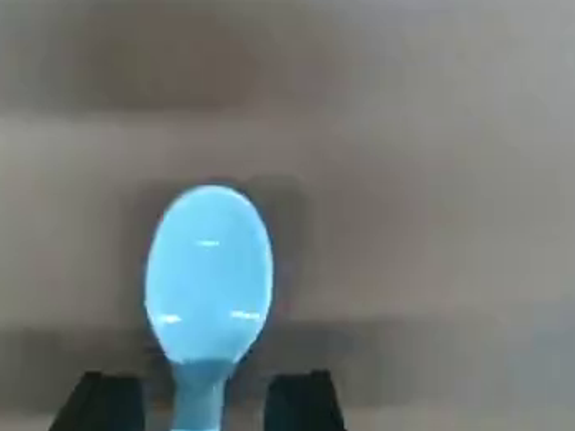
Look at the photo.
From this vantage point, how far off is the blue spoon @ (207, 276) in inches? -> About 6.3 in.
What depth would a depth sensor at the camera report for the spot at pixel (370, 390) in inches? -> About 7.3 in.
Is it more than 2.5 in from the camera to the spot at pixel (399, 43)? -> Yes.
Tell me how far into the scene the spot at pixel (458, 42) sits, measured from the camera. Use inches. -> About 6.2 in.
Taking 3.6 in as the threshold, is the spot at pixel (496, 131) beyond it from the camera? -> Yes.
I'd like the distance from the camera to the spot at pixel (536, 85). Use inches. -> About 6.4 in.
